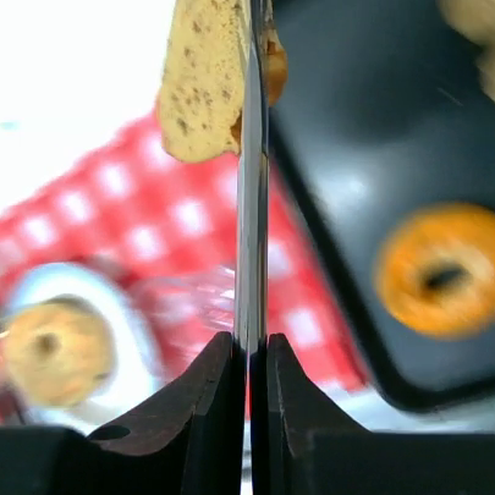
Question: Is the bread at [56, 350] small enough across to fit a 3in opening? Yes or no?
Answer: no

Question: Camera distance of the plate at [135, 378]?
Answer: 19.3in

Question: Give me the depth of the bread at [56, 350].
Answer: 19.0in

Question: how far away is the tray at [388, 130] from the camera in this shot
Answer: 13.8in

